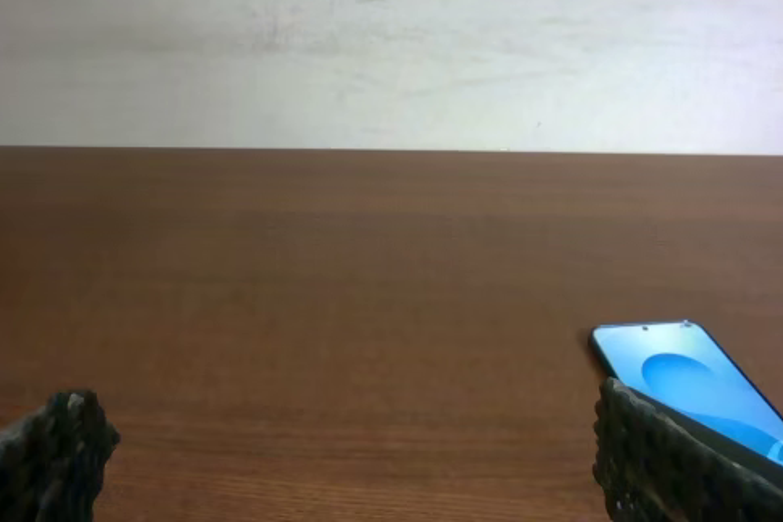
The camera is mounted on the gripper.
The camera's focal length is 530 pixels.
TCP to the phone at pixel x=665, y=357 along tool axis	19 centimetres
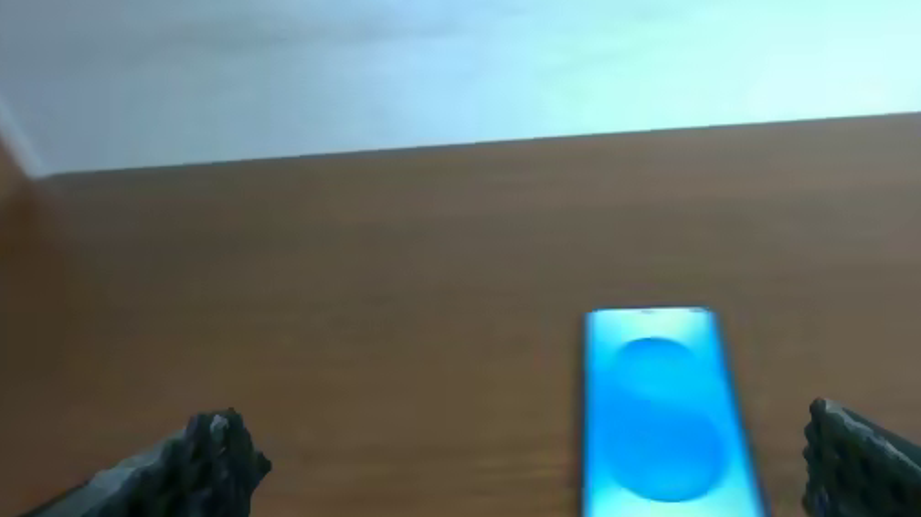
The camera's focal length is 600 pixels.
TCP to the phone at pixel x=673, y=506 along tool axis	10 centimetres
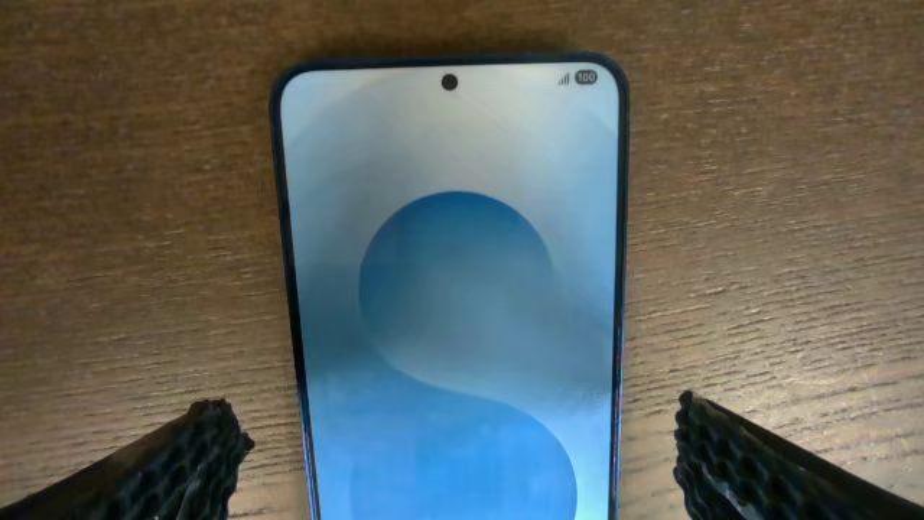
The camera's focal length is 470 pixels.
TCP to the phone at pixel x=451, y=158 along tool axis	3 centimetres
